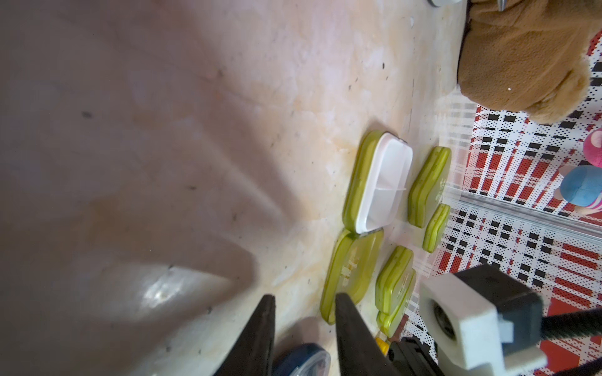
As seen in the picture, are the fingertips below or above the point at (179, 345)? above
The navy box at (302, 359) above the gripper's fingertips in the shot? no
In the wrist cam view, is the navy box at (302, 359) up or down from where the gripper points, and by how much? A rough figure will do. 7 centimetres down
